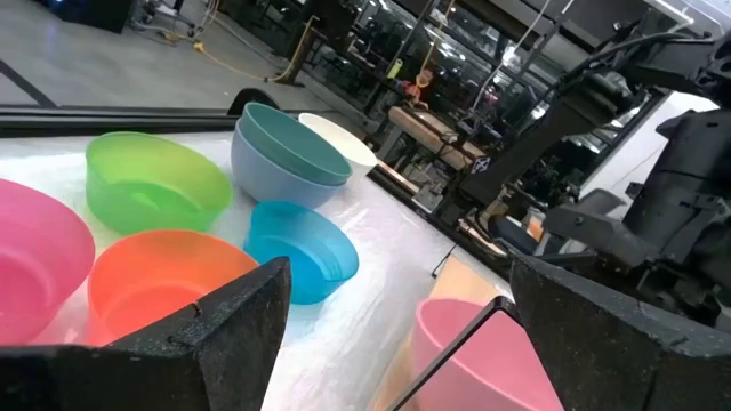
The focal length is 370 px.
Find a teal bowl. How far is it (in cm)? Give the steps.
Position in the image: (272, 140)
Endpoints: (243, 115), (346, 180)
Apparent size = sqrt((346 - 243)^2 + (180 - 115)^2) = 122 px
Actual size: about 12.7 cm
Depth = focal length * actual size / apparent size = 370 * 12.7 / 122 = 38.5 cm
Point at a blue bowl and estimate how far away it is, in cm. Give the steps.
Position in the image: (292, 233)
Endpoints: (260, 204), (336, 288)
Apparent size = sqrt((336 - 260)^2 + (288 - 204)^2) = 113 px
Actual size: about 11.6 cm
Depth = focal length * actual size / apparent size = 370 * 11.6 / 113 = 38.0 cm
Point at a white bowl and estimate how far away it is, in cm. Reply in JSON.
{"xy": [348, 144], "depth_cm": 70.4}
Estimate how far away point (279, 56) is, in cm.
402.0
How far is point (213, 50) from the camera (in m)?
3.25
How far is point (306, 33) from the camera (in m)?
3.47
